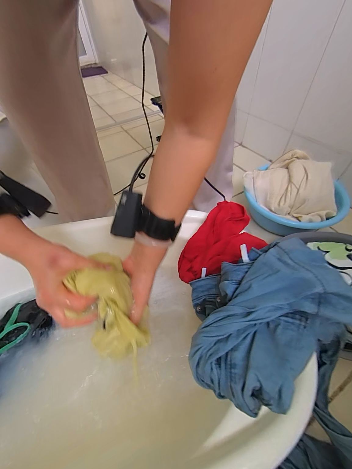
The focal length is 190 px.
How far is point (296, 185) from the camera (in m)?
0.553
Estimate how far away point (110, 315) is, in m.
0.269
